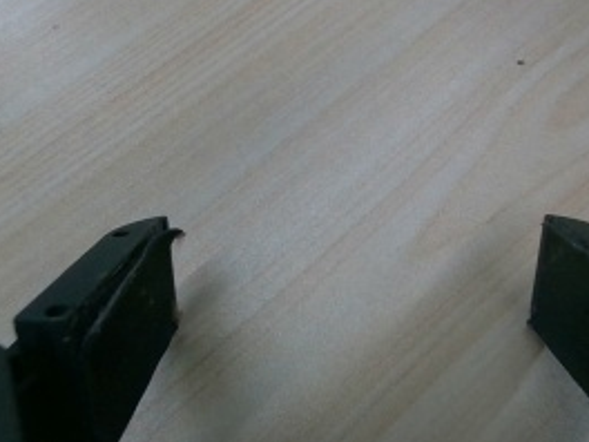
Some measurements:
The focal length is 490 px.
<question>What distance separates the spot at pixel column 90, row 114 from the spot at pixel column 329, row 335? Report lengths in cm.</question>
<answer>It's about 8.6 cm.</answer>
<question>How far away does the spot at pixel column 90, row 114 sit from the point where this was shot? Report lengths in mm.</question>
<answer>132 mm from the camera.</answer>
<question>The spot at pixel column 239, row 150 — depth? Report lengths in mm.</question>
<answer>Close to 125 mm.</answer>
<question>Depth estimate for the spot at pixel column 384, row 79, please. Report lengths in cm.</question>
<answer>I'd say 12.9 cm.</answer>
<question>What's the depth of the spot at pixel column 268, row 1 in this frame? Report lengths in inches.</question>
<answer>Maybe 5.6 in.</answer>
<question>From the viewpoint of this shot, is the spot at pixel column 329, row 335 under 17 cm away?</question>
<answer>Yep</answer>
